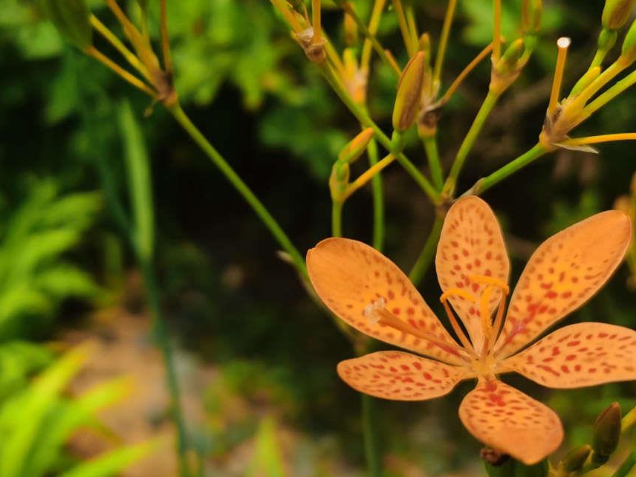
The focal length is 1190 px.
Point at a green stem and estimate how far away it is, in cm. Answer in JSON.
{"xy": [469, 141], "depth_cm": 18.5}
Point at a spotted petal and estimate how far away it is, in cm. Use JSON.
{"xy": [585, 355], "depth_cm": 17.0}
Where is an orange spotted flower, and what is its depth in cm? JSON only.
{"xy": [487, 324], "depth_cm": 18.3}
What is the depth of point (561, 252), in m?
0.182
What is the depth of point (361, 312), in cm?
18.0
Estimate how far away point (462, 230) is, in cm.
18.9
